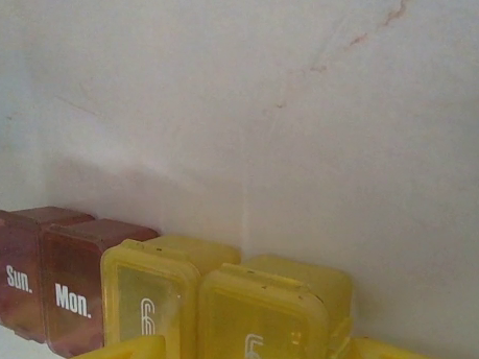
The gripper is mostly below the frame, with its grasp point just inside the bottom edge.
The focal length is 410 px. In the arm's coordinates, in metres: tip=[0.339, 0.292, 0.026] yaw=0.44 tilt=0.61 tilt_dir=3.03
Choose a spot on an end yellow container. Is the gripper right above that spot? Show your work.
End yellow container: at (272, 313)
Where the gripper would land: (257, 355)
Gap right in the image ~ 0.009 m
Gap up in the image ~ 0.016 m
Image right, in the arm's axes = (cos(yaw), sin(yaw)) = (cos(0.44), sin(0.44)) = (0.905, 0.426)
Image up, in the arm's axes = (-sin(yaw), cos(yaw)) = (-0.426, 0.905)
Move = gap right * image right + gap up * image up = 0.009 * (0.905, 0.426) + 0.016 * (-0.426, 0.905) = (0.001, 0.018) m
New position = tip + move = (0.339, 0.292) + (0.001, 0.018) = (0.340, 0.310) m
Length of the move = sqrt(0.001**2 + 0.018**2) = 0.018 m
Lined up (within 0.02 m)? 0.018 < 0.02, so yes
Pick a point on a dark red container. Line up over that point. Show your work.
Dark red container: at (14, 232)
Where the gripper would land: (257, 355)
Gap right in the image ~ -0.076 m
Gap up in the image ~ 0.022 m
Image right, in the arm's axes = (cos(yaw), sin(yaw)) = (cos(0.44), sin(0.44)) = (0.905, 0.426)
Image up, in the arm's axes = (-sin(yaw), cos(yaw)) = (-0.426, 0.905)
Move = gap right * image right + gap up * image up = -0.076 * (0.905, 0.426) + 0.022 * (-0.426, 0.905) = (-0.078, -0.012) m
New position = tip + move = (0.339, 0.292) + (-0.078, -0.012) = (0.261, 0.280) m
Length of the move = sqrt((-0.078)**2 + (-0.012)**2) = 0.079 m
Already lined up (within 0.02 m)? 0.079 >= 0.02, so no
